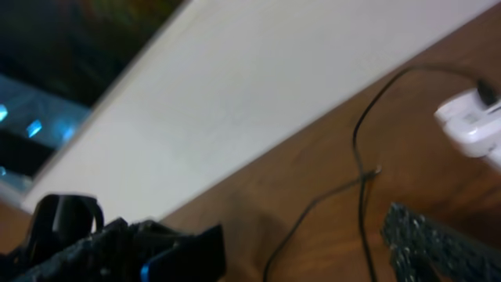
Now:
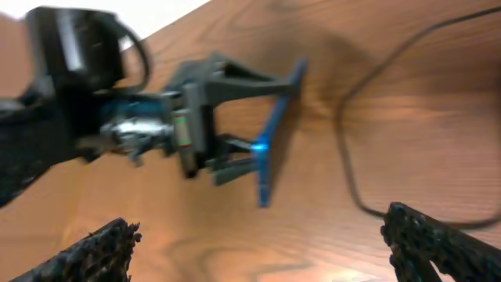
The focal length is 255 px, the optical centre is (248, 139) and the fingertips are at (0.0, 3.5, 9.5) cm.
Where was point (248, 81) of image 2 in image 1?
[163, 234]
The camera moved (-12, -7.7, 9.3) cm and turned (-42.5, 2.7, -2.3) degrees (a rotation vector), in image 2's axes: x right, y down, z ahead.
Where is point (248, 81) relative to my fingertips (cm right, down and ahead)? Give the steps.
Same point in image 1: (163, 234)
Lens distortion: small
Corrected for the turn = (163, 234) rotated by (42.5, -2.7, 2.3) degrees = (148, 32)
Parallax in x = 148 − 248 = -100 px
Pixels from centre = 148 − 248 = -100 px
Depth = (focal length × move right − pixels from centre × move ahead) / parallax = (255 × (-12) − (-100) × 9.3) / (-100) = (-3060 − (-930)) / (-100) = -2130 / (-100) = 21.3 cm
Right of the camera = (x − centre x) × depth / focal length = (248 − 248) × 21.3 / 255 = 0.0 cm
Down from the camera = (y − centre y) × depth / focal length = (81 − 139) × 21.3 / 255 = -4.8 cm
From the fingertips = (right, down, depth) − fingertips = (0.0, -4.8, 21.3) − (0.0, 3.5, 9.5) = (0.0, -8.3, 11.8) cm
Between the fingers? no
